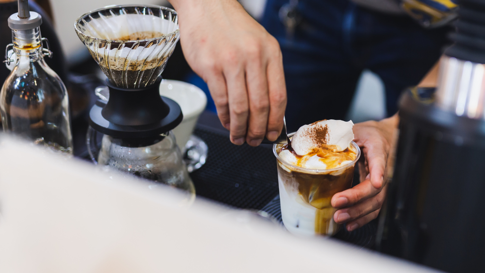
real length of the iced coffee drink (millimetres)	132
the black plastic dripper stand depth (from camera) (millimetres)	699
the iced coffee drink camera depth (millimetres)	656
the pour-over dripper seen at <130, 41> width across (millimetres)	113
